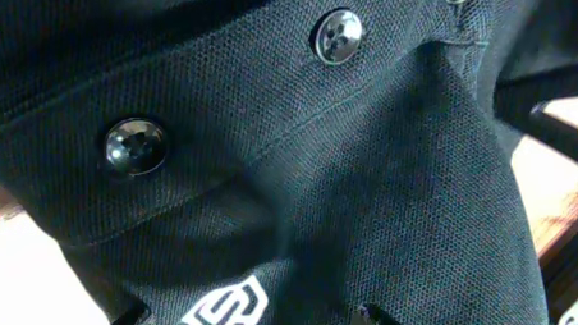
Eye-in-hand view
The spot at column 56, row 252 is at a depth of 4.5 inches.
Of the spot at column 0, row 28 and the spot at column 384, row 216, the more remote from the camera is the spot at column 384, row 216.
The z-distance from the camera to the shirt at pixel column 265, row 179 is 3.6 inches.
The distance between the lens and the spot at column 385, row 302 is 4.0 inches.
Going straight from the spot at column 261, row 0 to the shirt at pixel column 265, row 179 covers 1.4 inches.
